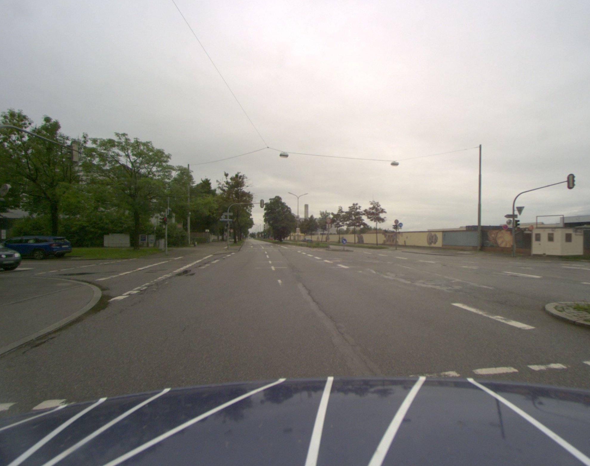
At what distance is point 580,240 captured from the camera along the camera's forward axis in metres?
19.5

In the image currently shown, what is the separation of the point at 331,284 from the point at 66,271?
1338 centimetres

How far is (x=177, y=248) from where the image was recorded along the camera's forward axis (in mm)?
35192

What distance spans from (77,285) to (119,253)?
17.0m

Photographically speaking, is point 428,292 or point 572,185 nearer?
point 428,292

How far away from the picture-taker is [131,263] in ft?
62.8

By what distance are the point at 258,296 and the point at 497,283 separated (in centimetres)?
769

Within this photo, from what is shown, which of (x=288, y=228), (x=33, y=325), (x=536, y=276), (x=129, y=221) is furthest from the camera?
(x=288, y=228)

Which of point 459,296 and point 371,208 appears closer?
point 459,296

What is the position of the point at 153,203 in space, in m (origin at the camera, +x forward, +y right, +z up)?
(28.33, -13.18, 2.79)

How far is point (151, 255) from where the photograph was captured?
82.3 ft

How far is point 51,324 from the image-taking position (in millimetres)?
5832

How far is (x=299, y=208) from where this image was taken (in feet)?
180

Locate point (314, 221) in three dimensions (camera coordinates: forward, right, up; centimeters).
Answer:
(7997, 644, 342)

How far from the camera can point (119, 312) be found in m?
6.69

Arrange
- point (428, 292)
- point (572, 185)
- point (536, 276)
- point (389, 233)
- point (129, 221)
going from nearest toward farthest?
point (428, 292) → point (536, 276) → point (572, 185) → point (129, 221) → point (389, 233)

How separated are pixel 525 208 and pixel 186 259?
27174 mm

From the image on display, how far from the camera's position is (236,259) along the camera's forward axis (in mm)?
20363

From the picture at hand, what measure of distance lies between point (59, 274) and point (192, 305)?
1049cm

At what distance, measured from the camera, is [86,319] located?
627 cm

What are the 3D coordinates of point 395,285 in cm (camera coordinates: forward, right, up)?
(833, 328, -168)

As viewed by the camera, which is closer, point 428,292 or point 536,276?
point 428,292

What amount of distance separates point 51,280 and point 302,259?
12.6m
